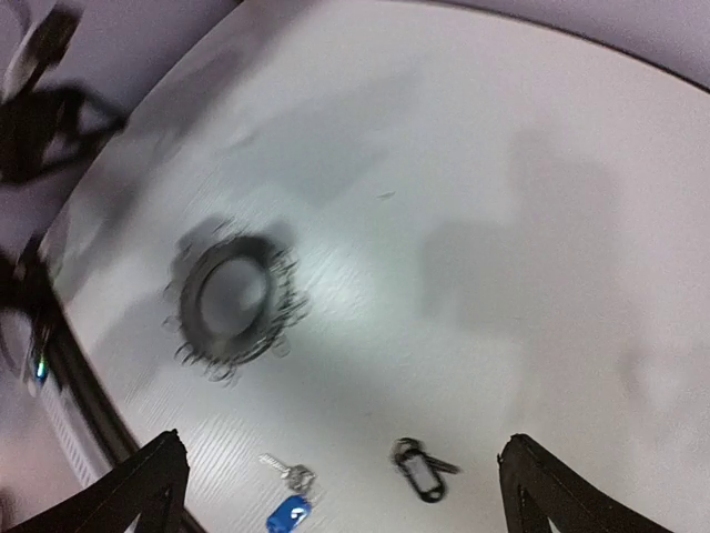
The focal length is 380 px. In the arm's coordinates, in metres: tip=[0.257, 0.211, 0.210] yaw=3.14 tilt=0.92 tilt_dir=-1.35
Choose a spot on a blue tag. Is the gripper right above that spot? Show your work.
Blue tag: at (294, 510)
Where the gripper would land: (419, 441)
Error right in the image ~ -0.105 m
Error up in the image ~ -0.060 m
Image right, in the arm's axes = (cos(yaw), sin(yaw)) = (cos(3.14), sin(3.14)) = (-1.000, 0.002)
Image up, in the arm's axes = (-sin(yaw), cos(yaw)) = (-0.002, -1.000)
Move = error right * image right + error up * image up = -0.105 * (-1.000, 0.002) + (-0.060) * (-0.002, -1.000) = (0.105, 0.060) m
Target = tip + move = (0.257, 0.211) + (0.105, 0.060) = (0.362, 0.271) m
Distance to move = sqrt(0.105**2 + 0.060**2) = 0.121 m
Lined up (within 0.02 m)? 0.121 >= 0.02, so no
